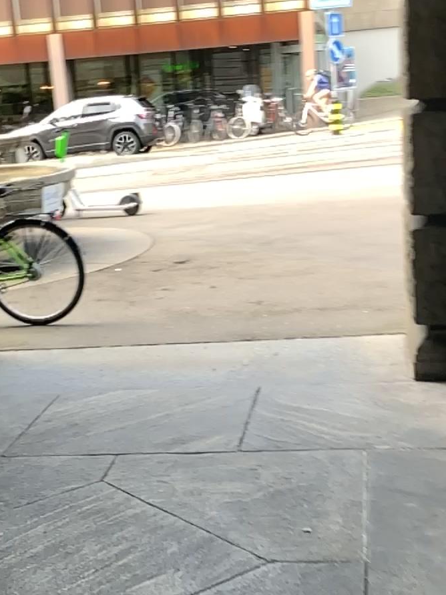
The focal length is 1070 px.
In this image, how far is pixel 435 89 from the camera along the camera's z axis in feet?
15.6

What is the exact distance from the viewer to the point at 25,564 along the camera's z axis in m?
3.27

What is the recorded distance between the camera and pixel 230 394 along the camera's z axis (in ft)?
16.1

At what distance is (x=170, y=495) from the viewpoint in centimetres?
374

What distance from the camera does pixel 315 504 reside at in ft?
11.7

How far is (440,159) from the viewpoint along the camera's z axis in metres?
4.85

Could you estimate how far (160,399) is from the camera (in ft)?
16.0
